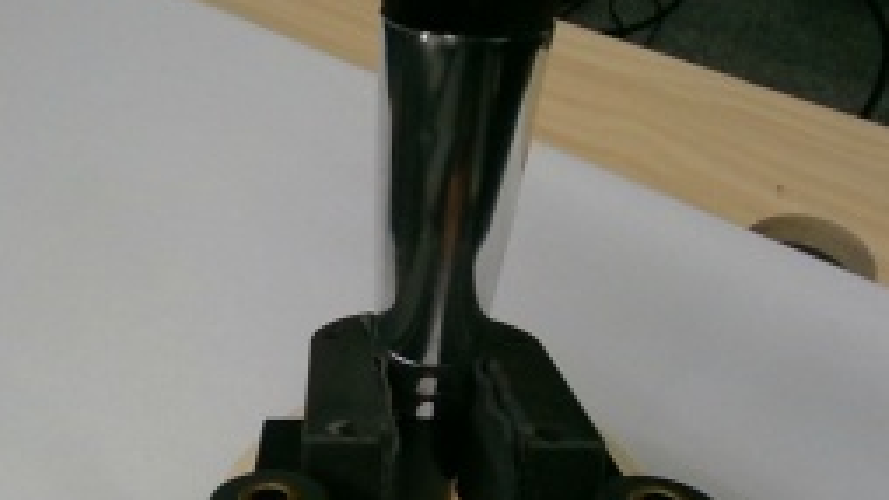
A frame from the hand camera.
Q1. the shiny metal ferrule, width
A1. 0.013 m

